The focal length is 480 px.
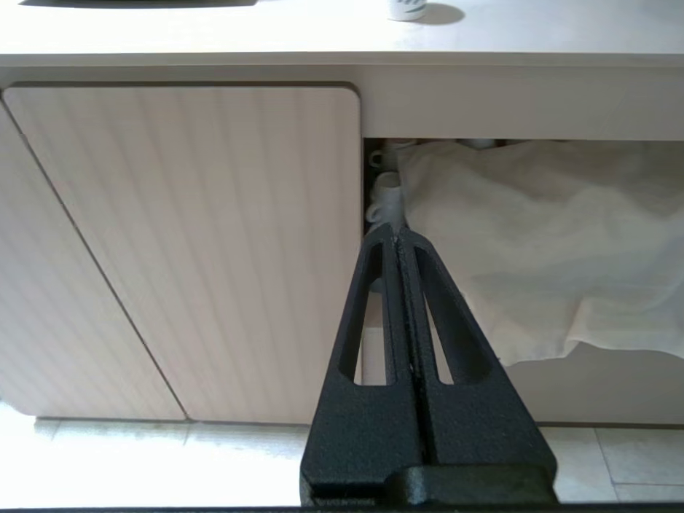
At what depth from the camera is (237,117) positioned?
1.792 feet

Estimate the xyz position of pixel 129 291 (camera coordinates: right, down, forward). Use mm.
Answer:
(-349, 58, 788)

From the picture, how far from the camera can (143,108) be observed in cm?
54.7

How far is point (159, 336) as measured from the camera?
2.869 feet

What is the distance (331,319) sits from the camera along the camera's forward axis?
79.9 cm

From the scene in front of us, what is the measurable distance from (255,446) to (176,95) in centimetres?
83.8

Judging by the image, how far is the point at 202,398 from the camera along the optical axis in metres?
1.04

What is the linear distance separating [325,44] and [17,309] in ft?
2.36

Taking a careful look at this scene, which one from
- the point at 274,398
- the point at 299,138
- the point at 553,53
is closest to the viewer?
the point at 553,53

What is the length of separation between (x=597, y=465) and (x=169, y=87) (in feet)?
3.71

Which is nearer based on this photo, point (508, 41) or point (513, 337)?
point (508, 41)

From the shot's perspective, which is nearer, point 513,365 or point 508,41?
point 508,41

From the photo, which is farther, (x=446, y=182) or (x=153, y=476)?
(x=153, y=476)

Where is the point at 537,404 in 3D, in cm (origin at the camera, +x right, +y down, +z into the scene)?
(42.8, 32.3, 101.8)

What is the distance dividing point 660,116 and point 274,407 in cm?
87.7

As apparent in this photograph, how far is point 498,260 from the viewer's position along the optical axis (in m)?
0.81

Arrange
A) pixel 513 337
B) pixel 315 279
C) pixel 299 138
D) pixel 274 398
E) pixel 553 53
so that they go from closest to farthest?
pixel 553 53 → pixel 299 138 → pixel 315 279 → pixel 513 337 → pixel 274 398

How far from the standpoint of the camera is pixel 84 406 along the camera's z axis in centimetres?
109.8

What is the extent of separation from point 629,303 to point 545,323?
0.15 metres

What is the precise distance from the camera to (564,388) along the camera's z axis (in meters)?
0.96

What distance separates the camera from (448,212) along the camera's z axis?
0.81m

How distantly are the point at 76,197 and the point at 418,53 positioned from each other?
0.48 meters

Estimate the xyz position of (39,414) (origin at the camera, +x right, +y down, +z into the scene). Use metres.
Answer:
(-0.720, 0.378, 1.141)
